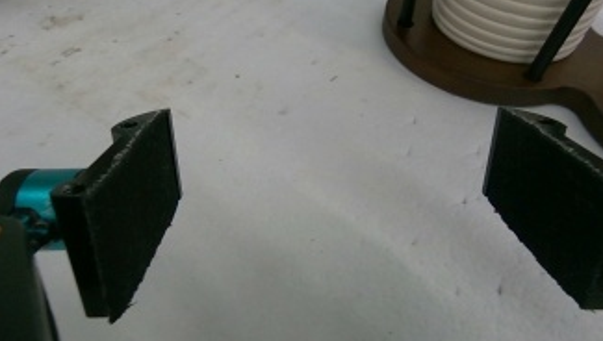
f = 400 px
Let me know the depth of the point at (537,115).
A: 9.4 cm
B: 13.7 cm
A
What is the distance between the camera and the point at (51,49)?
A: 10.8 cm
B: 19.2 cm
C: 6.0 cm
B
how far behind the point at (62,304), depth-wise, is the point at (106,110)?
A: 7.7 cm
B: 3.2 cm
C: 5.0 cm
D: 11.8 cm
C
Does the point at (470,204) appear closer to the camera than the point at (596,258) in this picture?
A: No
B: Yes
A
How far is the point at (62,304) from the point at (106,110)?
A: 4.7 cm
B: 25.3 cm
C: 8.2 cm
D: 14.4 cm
C
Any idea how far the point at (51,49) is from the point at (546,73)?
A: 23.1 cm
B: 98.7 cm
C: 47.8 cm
A
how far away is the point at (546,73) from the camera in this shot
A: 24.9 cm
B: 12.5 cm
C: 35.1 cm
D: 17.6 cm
D
